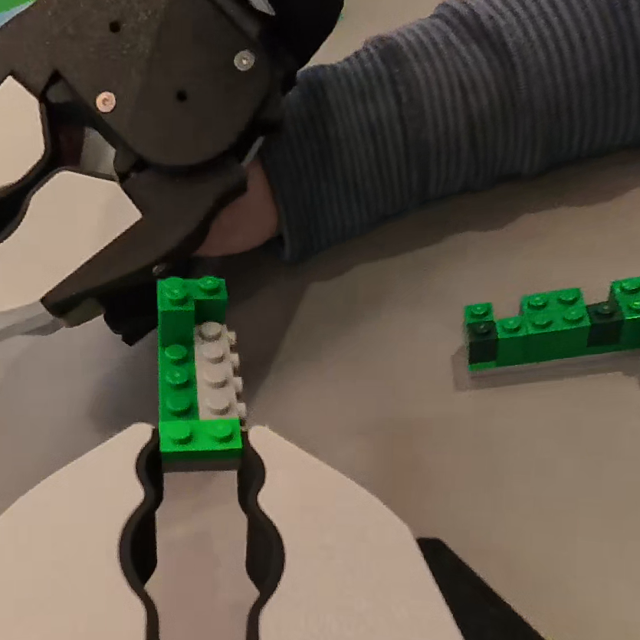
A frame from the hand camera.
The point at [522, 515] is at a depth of 6.8 in.
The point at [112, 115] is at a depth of 7.8 in.
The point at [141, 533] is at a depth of 3.5 in.
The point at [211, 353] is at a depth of 5.3 in.
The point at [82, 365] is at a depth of 10.2 in.
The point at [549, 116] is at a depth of 10.6 in.
